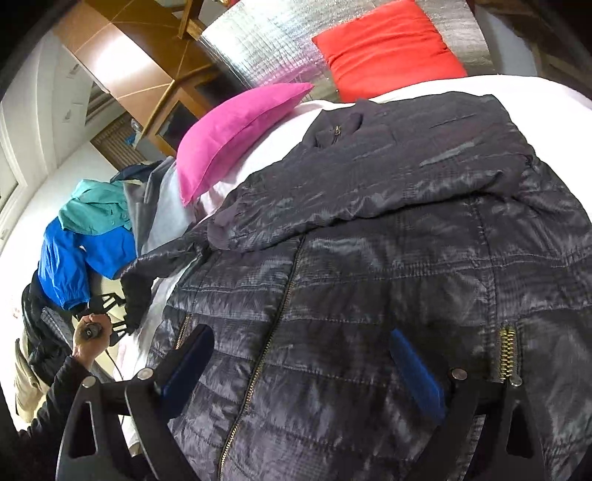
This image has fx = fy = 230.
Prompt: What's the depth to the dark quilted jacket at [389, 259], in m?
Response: 0.145m.

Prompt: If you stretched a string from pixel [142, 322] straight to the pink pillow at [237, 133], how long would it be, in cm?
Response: 51.5cm.

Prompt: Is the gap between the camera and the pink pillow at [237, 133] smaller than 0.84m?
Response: Yes.

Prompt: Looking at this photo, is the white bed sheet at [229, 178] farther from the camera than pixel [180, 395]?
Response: Yes.

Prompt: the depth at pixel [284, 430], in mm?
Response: 115mm.

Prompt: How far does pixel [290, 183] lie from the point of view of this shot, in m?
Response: 0.306m.

